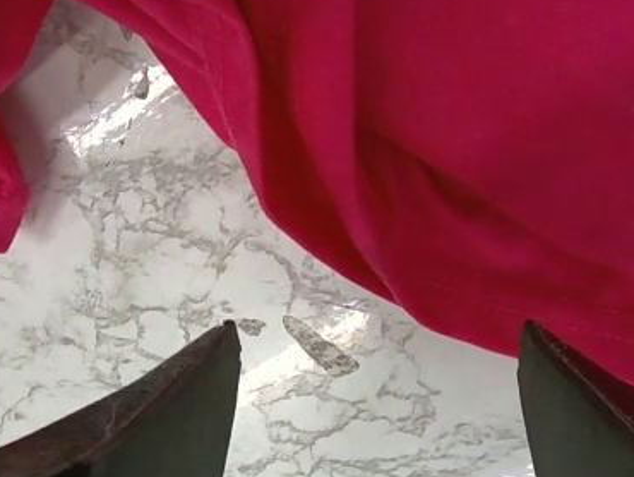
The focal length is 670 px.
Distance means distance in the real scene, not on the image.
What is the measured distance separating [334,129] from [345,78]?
0.45 inches

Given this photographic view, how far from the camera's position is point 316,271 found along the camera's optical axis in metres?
0.196

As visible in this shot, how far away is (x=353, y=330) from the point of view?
0.649 ft

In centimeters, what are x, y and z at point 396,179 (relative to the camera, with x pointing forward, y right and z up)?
(16.9, 2.0, 1.5)

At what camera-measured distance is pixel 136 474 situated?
9.1 cm

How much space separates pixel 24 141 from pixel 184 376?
11.7cm

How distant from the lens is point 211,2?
0.440 feet

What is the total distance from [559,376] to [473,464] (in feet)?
0.337

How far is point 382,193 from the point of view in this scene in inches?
6.57

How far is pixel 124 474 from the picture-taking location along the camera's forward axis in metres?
0.087

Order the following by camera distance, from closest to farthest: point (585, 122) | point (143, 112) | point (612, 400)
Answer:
point (612, 400) → point (585, 122) → point (143, 112)

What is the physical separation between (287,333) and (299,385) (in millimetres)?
17

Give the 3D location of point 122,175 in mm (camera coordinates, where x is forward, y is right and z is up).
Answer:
(198, -55, 18)

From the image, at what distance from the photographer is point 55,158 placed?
0.200 metres

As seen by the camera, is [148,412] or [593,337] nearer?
[148,412]

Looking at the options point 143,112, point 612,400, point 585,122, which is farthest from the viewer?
point 143,112

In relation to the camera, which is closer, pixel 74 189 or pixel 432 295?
pixel 432 295

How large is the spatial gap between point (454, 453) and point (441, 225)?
77mm

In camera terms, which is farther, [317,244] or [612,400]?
[317,244]

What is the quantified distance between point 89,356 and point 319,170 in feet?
0.348

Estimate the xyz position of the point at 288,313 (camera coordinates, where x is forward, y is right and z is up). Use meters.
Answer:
(0.200, -0.008, -0.022)

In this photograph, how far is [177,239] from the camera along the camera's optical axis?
0.200m

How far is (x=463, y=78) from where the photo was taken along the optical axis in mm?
164
